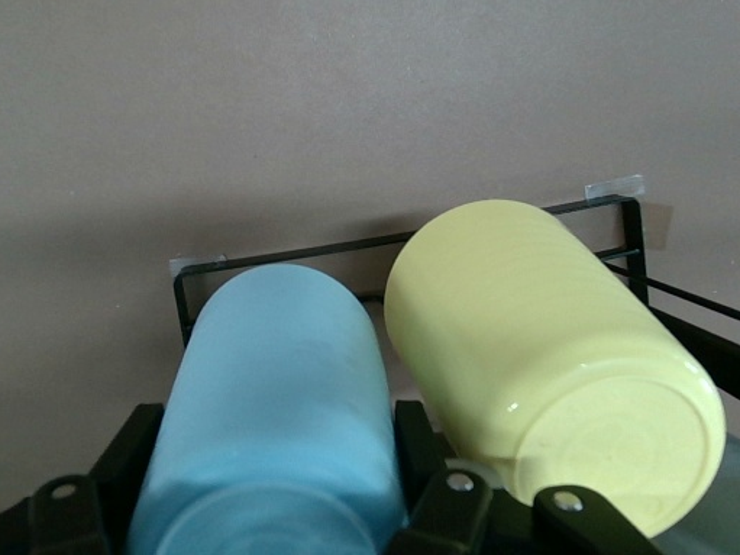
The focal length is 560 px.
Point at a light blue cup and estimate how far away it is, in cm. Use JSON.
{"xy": [274, 457], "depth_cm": 10.3}
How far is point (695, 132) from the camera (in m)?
0.286
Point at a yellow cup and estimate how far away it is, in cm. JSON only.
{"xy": [553, 381], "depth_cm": 12.5}
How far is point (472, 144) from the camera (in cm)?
27.8
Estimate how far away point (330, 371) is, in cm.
13.2
